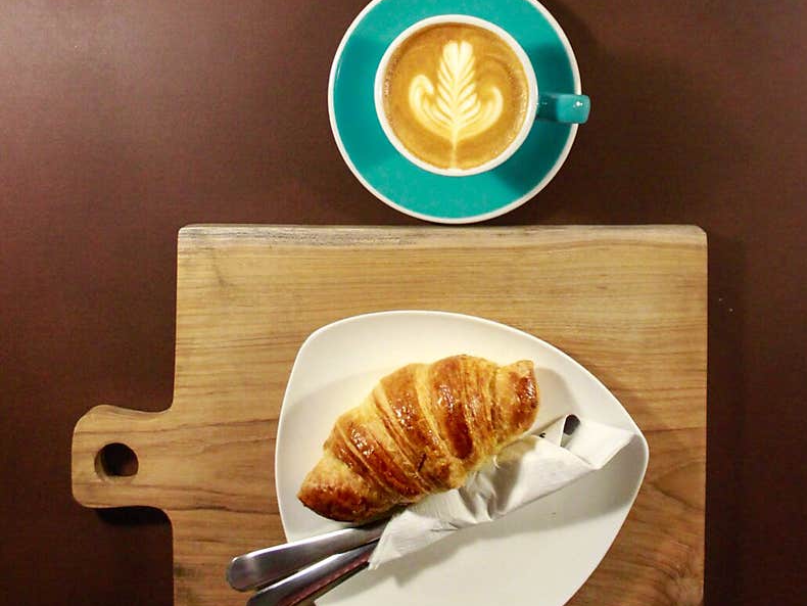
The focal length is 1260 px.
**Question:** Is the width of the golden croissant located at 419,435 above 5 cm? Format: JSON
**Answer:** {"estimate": true}

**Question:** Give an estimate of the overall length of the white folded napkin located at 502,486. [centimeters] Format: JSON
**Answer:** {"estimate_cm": 16.3}

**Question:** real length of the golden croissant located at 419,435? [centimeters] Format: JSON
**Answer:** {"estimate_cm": 14.6}

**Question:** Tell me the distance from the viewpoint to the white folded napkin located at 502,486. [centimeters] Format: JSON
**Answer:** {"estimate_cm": 70.4}

